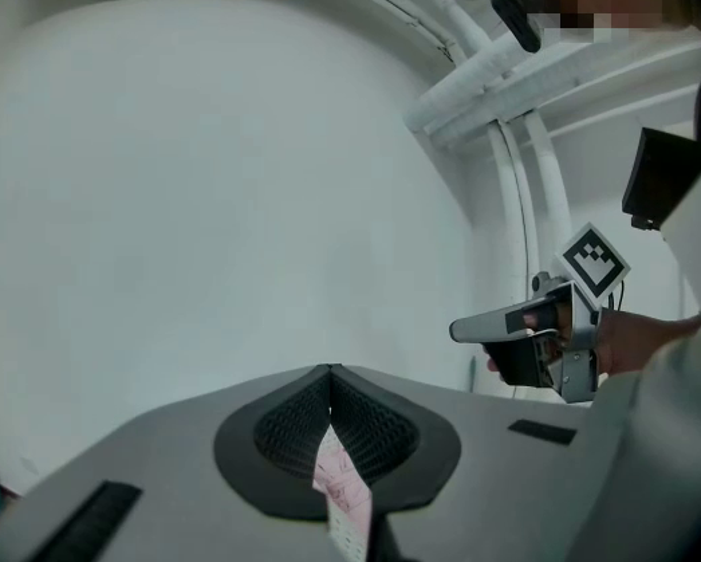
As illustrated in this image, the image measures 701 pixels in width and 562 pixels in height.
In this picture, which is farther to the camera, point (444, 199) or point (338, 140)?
point (444, 199)

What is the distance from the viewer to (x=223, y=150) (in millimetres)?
374

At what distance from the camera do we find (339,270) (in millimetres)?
556

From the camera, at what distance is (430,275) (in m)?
0.778

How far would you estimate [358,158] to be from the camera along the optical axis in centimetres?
58.9

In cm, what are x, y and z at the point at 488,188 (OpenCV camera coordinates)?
(74.7, -47.6, 91.7)

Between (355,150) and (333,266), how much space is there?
39.1 cm

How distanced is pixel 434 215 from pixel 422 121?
42.0 cm

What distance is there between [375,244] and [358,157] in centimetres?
29.3

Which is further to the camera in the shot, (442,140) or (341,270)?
(442,140)

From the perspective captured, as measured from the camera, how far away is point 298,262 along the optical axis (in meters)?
0.494

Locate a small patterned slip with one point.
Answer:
(342, 498)

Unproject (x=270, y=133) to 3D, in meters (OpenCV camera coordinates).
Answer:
(-0.209, -0.394, 0.432)

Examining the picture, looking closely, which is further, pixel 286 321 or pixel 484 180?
pixel 484 180

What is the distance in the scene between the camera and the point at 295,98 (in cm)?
46.2

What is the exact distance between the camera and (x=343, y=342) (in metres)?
0.565

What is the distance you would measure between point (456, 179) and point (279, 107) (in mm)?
912

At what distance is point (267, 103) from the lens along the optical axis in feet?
1.375
